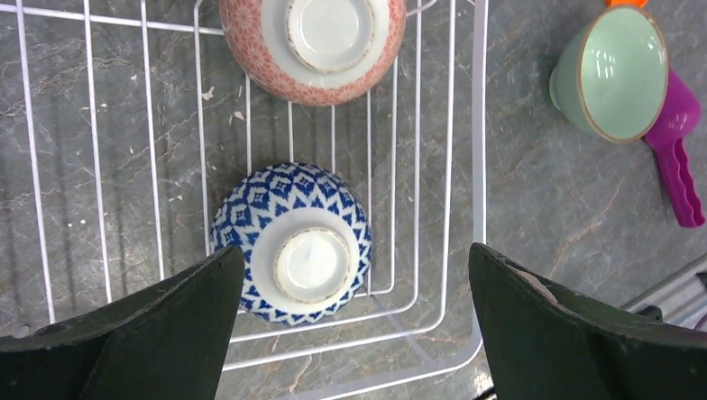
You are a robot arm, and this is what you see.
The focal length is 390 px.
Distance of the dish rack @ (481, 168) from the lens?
Roughly 234mm from the viewpoint.
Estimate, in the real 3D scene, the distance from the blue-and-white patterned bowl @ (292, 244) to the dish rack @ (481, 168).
About 121mm, straight-line.
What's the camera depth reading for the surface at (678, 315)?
507mm or so.
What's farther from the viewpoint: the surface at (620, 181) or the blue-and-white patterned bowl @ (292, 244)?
The surface at (620, 181), by depth.
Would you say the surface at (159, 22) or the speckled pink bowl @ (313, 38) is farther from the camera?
It would be the surface at (159, 22).
